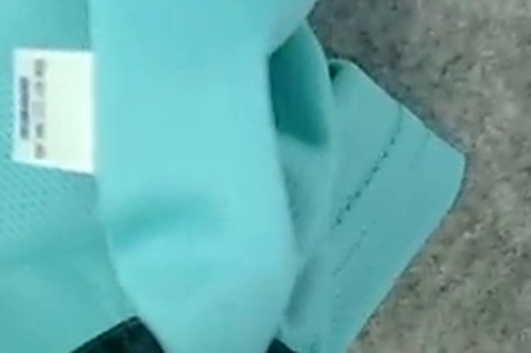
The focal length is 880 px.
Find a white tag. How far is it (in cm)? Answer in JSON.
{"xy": [53, 106], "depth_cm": 13.3}
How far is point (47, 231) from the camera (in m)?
0.138
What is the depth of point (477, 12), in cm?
16.0
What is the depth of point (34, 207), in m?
0.136
